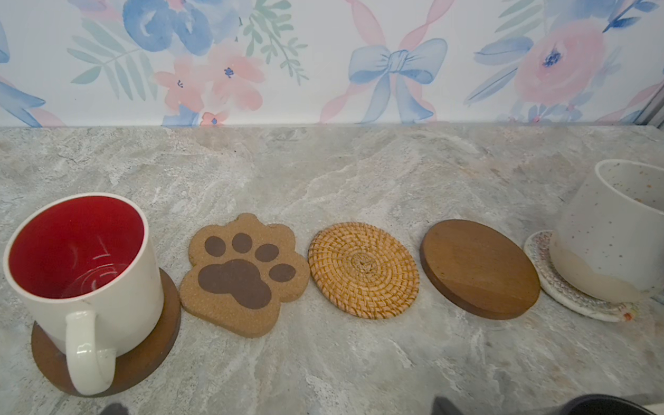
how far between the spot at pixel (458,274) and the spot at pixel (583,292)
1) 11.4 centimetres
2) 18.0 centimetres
1
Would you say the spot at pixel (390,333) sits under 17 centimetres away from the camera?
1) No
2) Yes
1
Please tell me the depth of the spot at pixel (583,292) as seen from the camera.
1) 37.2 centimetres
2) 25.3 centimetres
1
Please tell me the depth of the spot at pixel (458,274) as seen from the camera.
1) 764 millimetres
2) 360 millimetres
2
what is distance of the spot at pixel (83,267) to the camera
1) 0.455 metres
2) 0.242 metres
2
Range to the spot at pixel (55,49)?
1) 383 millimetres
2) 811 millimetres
1
